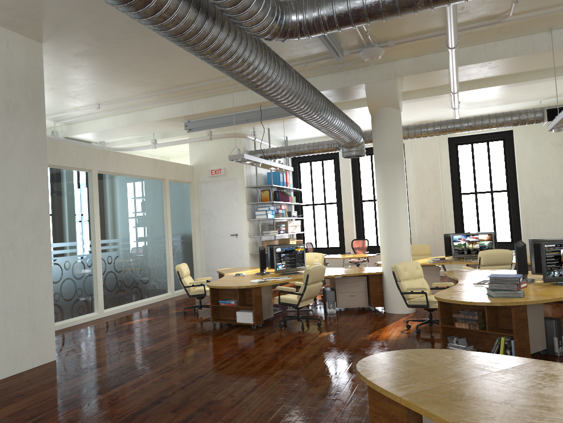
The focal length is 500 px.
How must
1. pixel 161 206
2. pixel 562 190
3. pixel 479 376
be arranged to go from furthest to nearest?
pixel 562 190
pixel 161 206
pixel 479 376

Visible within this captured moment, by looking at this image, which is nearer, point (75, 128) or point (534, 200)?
point (75, 128)

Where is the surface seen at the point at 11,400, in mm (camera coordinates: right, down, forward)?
(-2805, 1992, 4868)

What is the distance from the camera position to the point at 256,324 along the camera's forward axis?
833cm

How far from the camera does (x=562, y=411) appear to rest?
8.87ft

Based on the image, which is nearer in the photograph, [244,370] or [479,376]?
[479,376]

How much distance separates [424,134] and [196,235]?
6.30 metres

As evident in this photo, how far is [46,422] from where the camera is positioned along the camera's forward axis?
430cm

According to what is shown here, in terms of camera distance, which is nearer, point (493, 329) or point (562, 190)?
point (493, 329)

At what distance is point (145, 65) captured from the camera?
8054mm

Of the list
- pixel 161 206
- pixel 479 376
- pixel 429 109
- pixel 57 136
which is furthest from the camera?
pixel 429 109

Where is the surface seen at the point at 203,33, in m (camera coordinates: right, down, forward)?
(-0.67, -1.54, 4.33)

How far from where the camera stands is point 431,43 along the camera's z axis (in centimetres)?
864

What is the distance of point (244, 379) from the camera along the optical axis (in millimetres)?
5650

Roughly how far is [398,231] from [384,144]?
5.25ft

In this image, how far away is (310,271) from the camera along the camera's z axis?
26.8 feet

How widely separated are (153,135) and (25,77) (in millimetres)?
7410

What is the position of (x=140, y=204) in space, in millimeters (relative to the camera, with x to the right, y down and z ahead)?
(-3305, -160, 11575)

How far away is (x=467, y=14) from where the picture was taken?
7.57m

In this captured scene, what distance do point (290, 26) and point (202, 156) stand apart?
9759 millimetres

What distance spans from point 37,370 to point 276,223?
9917mm

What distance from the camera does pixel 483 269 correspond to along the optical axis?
9636 mm

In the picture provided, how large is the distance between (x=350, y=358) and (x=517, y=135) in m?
11.0
